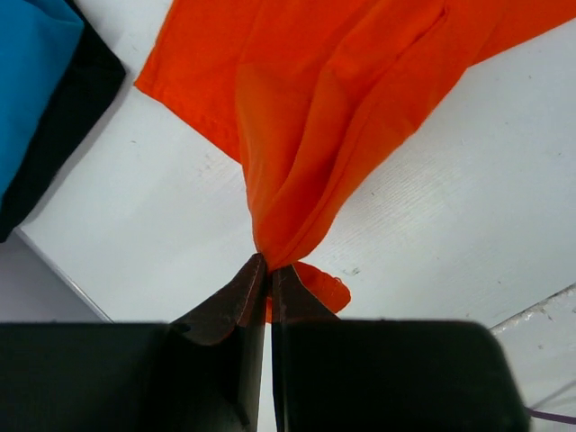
### From the camera, how far is the cloth @ [342, 90]?
a. 0.206 metres
b. 0.292 metres
b. 0.292 metres

### Depth order question: does pixel [317, 395] come after pixel [155, 134] going away from the camera?
a. Yes
b. No
b. No

### Tell me which of pixel [348, 213] and pixel [165, 280] sits nearer to the lens.
a. pixel [348, 213]
b. pixel [165, 280]
a. pixel [348, 213]

### Checking: how far is pixel [198, 75] from my camera right now?
a. 0.331 metres
b. 0.588 metres
a. 0.331 metres

### What depth does the camera see pixel [203, 282] at?
a. 0.274 metres
b. 0.598 metres
c. 0.405 metres
c. 0.405 metres

